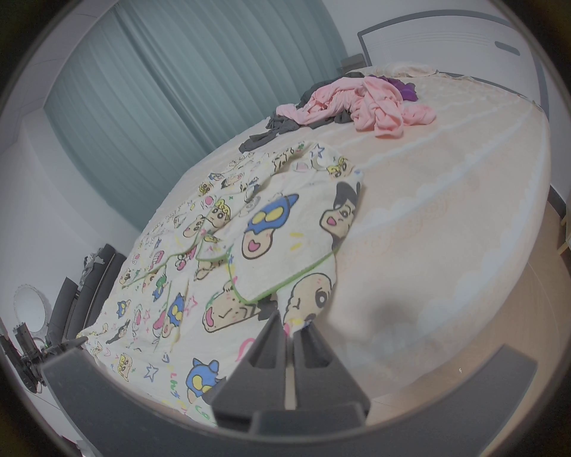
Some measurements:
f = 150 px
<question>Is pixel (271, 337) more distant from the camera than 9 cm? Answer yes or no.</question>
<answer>No</answer>
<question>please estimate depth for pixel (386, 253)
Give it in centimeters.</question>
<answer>9.2 cm</answer>
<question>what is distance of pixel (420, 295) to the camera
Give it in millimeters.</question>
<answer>68 mm</answer>
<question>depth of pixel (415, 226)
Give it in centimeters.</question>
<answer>9.2 cm</answer>
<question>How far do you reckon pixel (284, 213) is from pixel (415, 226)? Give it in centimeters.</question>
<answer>9.8 cm</answer>
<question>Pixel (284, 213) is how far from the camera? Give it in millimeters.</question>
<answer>105 mm</answer>
